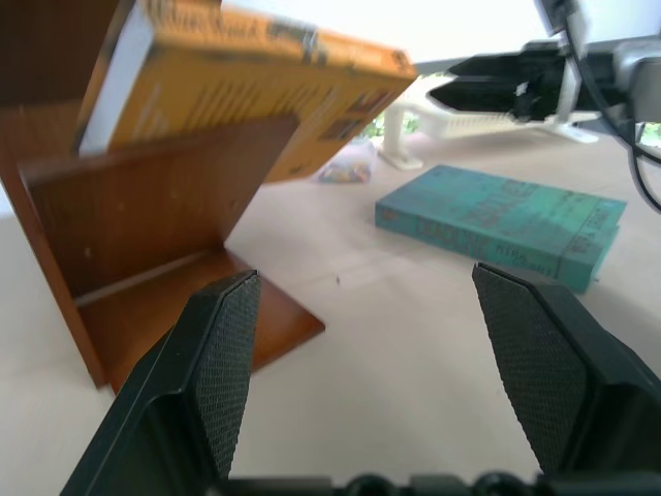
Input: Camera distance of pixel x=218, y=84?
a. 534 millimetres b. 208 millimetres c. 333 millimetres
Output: b
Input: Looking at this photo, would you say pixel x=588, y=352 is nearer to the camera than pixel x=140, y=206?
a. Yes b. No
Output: a
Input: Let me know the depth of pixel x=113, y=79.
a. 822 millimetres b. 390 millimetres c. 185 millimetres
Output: c
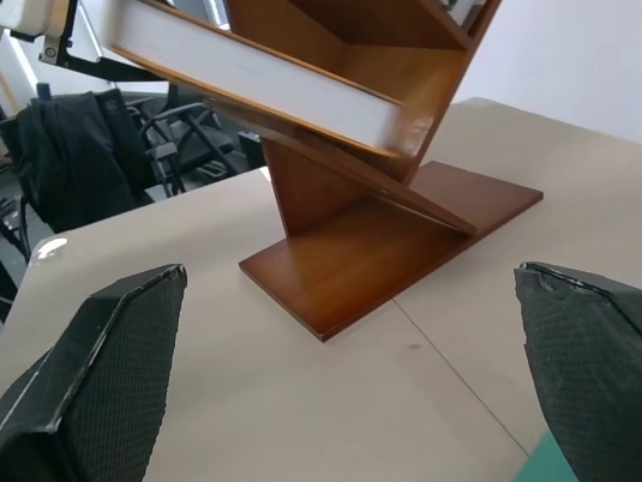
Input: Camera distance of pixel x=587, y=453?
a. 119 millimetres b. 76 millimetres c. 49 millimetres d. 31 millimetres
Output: b
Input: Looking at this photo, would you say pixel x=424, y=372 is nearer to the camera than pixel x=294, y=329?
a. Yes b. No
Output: a
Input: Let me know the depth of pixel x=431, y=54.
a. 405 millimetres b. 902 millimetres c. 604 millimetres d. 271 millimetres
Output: a
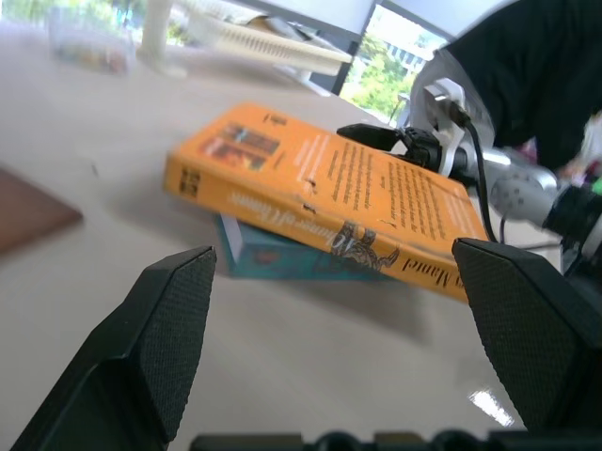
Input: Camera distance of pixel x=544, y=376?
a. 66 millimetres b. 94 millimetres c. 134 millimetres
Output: a
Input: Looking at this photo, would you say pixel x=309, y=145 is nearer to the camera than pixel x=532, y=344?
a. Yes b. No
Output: b
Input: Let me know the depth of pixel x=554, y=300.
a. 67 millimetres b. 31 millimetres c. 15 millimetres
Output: a
